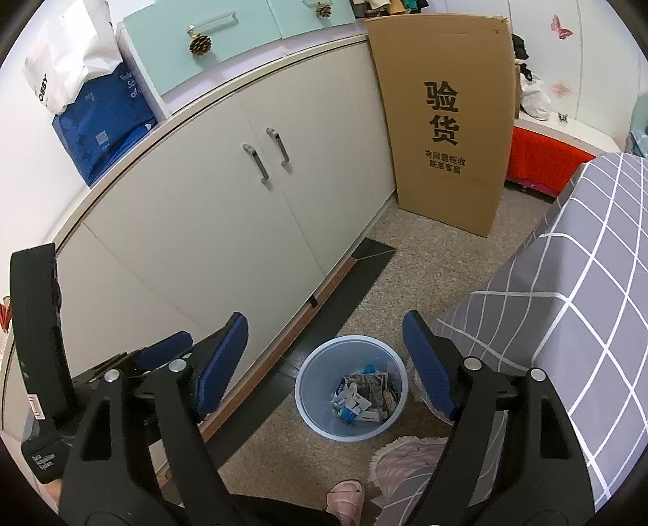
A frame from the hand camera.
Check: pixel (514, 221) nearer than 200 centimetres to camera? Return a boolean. true
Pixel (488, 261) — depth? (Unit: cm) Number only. 82.4
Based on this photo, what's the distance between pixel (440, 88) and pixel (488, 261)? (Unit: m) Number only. 0.650
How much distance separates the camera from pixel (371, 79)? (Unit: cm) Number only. 69.3
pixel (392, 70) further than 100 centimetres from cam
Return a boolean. false
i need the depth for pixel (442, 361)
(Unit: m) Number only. 0.074
